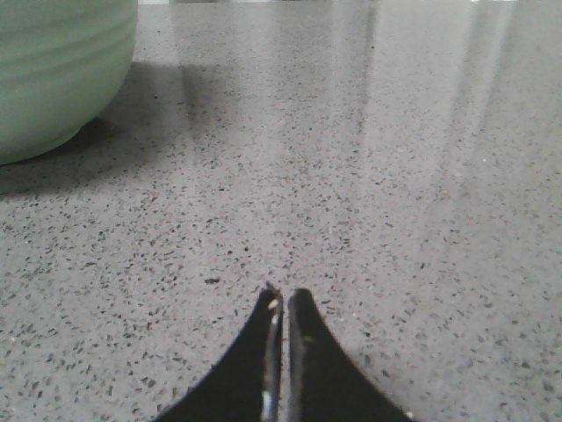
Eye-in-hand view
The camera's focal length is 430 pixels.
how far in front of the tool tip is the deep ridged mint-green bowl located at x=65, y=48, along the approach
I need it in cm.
11 cm
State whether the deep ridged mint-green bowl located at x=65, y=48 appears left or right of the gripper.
left
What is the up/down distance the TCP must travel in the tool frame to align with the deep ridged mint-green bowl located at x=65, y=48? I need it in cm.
7 cm up
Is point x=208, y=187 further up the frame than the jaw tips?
yes
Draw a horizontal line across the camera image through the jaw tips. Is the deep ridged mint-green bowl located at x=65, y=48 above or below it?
above
